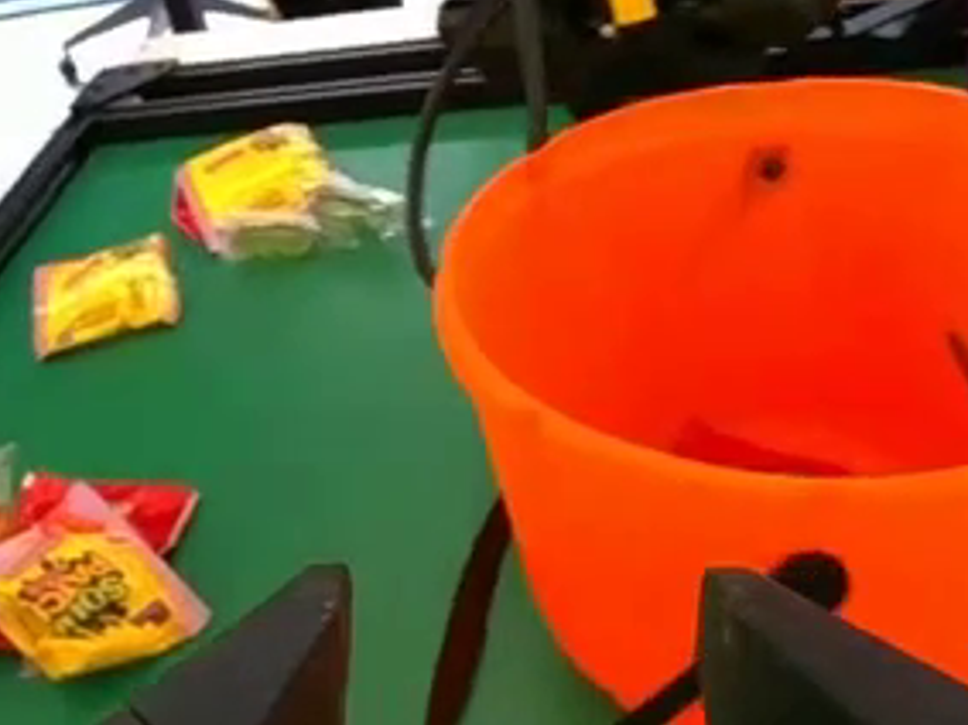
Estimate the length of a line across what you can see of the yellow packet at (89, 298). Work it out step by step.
Actual size ≈ 7.2 cm
Endpoints: (36, 313), (172, 277)
Apparent size = sqrt((172 - 36)^2 + (313 - 277)^2) = 141 px
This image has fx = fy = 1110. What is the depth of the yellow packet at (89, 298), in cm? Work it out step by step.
Distance from the camera = focal length * actual size / apparent size = 1110 * 7.2 / 141 = 56.7 cm
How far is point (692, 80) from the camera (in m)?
0.418
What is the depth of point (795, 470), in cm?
37.9
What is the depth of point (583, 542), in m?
0.267
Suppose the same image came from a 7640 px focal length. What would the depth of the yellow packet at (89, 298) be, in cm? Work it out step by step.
Distance from the camera = focal length * actual size / apparent size = 7640 * 7.2 / 141 = 390.1 cm
